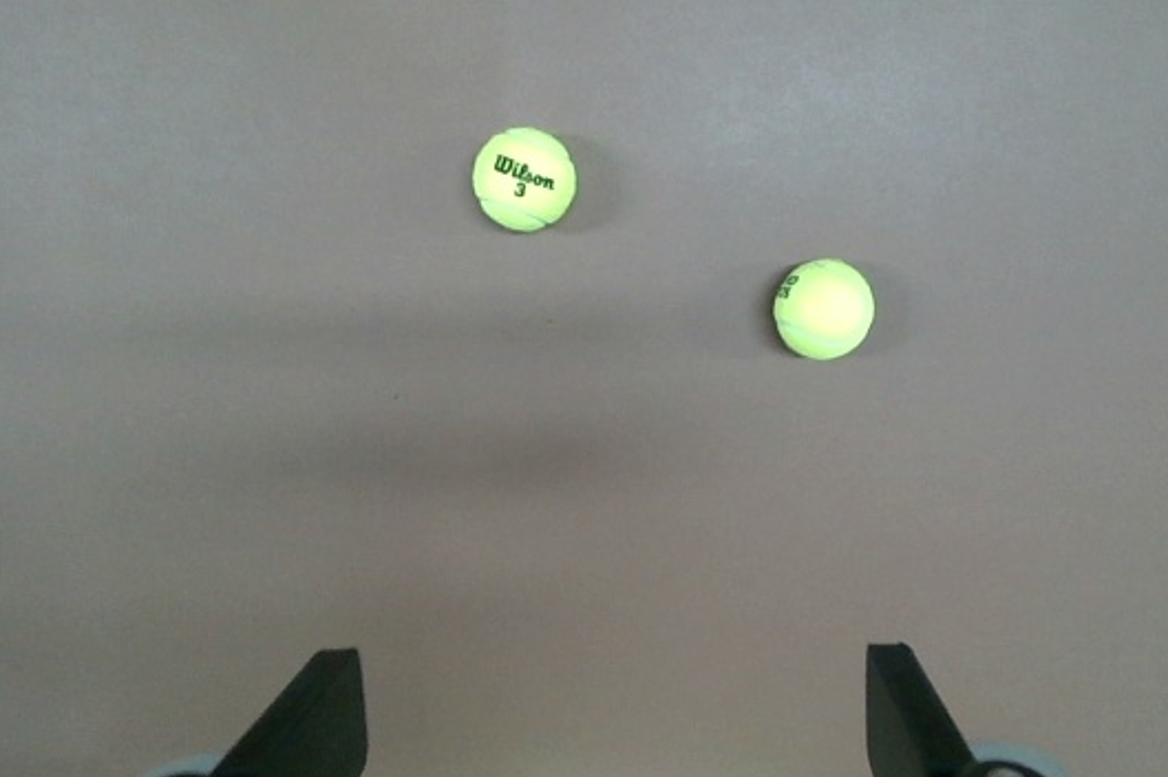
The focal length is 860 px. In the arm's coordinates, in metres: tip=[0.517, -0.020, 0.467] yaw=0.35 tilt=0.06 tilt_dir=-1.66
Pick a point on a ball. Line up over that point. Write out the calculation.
Ball: at (522, 179)
Spot straight below the gripper: (667, 321)
Offset right in the picture ~ -0.091 m
Offset up in the picture ~ 0.103 m
Picture right, in the arm's axes = (cos(yaw), sin(yaw)) = (cos(0.35), sin(0.35)) = (0.939, 0.343)
Picture up, in the arm's axes = (-sin(yaw), cos(yaw)) = (-0.343, 0.939)
Move = offset right * picture right + offset up * picture up = -0.091 * (0.939, 0.343) + 0.103 * (-0.343, 0.939) = (-0.121, 0.066) m
Goal = tip + move = (0.517, -0.020) + (-0.121, 0.066) = (0.396, 0.046) m
Length of the move = sqrt((-0.121)**2 + 0.066**2) = 0.138 m
Lined up already (within 0.02 m)? 0.138 >= 0.02, so no
